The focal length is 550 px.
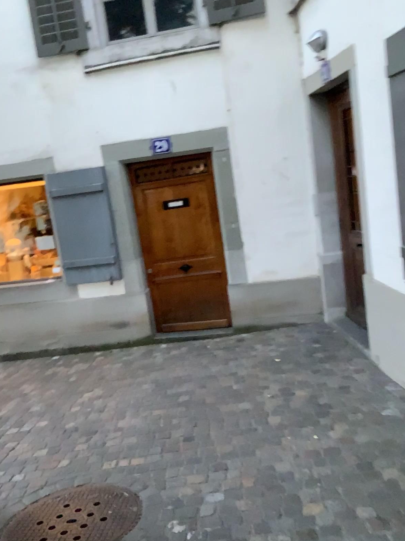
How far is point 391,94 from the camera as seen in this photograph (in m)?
3.26

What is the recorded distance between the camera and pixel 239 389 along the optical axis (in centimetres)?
423

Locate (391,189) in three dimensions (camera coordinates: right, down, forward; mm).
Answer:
(1208, -518, 3529)

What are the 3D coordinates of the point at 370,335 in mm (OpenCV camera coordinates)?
(1331, 516, 4377)

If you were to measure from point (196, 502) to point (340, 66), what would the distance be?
326 cm

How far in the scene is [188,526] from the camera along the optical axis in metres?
2.57

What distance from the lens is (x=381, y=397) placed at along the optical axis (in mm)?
3658

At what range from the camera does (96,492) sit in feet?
9.96

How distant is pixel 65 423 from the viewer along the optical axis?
162 inches

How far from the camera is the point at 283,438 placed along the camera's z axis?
3287 millimetres

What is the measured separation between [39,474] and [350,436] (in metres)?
1.87

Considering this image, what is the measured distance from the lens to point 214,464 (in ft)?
10.2

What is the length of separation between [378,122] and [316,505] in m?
2.33

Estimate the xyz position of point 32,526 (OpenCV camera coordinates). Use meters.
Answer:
(-0.87, 1.30, 2.80)

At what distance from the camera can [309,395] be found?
3.90m
